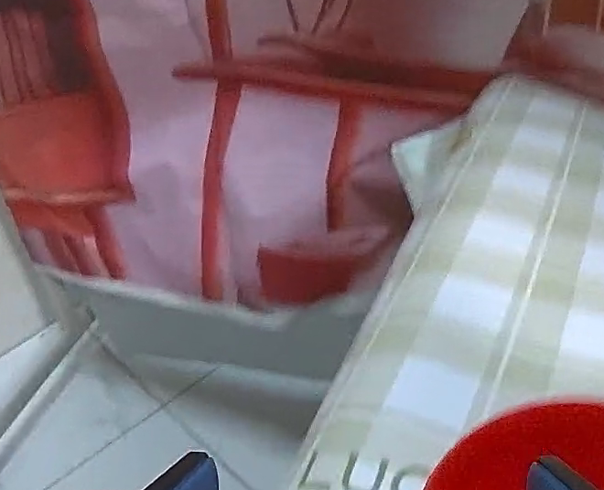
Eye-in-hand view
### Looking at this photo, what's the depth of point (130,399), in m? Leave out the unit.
0.984

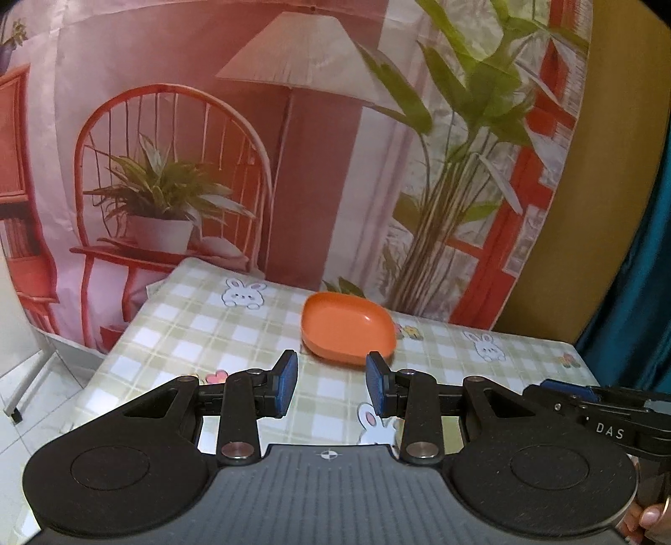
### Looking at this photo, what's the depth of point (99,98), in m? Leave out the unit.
0.359

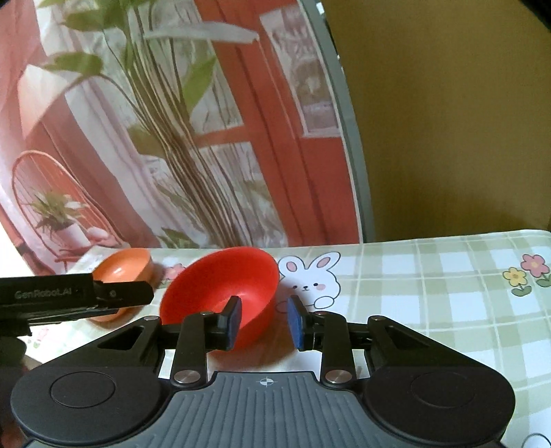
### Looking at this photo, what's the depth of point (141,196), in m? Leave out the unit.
0.426

